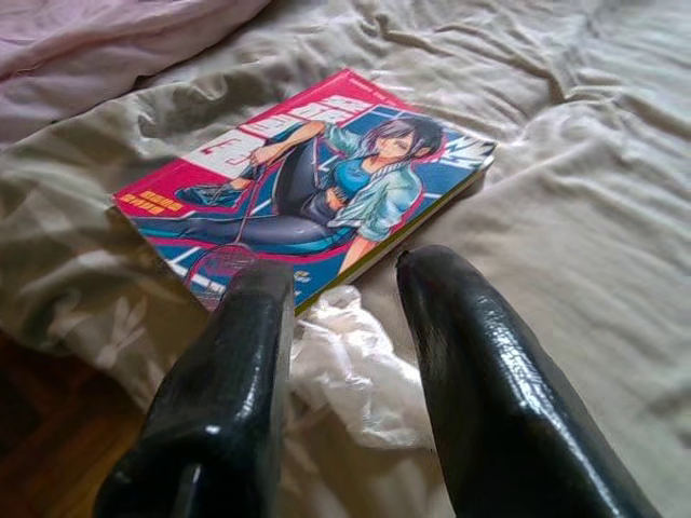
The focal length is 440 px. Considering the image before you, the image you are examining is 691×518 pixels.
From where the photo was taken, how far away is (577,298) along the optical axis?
256mm

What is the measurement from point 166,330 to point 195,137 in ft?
0.455

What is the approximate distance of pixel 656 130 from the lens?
340 millimetres

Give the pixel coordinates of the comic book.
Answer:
[313, 185]

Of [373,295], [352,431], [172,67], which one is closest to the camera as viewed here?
[352,431]

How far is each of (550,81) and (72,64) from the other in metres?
0.380

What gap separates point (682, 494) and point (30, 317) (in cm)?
38.8

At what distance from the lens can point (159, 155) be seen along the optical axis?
0.293m

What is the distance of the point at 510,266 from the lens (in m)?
0.266

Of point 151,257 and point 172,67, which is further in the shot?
point 172,67

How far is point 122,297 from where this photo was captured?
267 millimetres

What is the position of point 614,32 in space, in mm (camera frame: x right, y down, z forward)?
(260, -215, 412)

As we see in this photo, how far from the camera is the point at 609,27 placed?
41.5cm

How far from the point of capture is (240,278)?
84 millimetres

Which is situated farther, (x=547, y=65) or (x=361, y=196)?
(x=547, y=65)

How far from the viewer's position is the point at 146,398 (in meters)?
0.256

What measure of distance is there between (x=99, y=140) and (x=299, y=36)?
0.187 meters

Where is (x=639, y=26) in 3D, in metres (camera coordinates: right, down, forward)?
(0.288, -0.224, 0.417)
